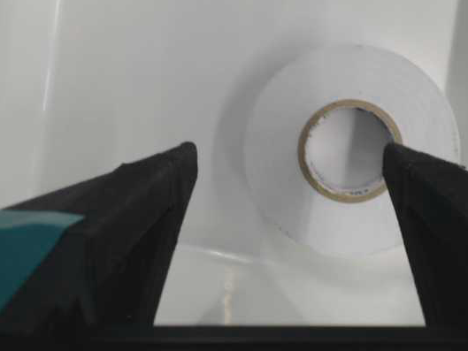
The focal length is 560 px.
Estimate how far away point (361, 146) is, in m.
0.216
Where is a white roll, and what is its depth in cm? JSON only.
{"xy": [345, 218], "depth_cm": 20.2}
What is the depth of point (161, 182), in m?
0.142
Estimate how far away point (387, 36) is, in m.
0.214
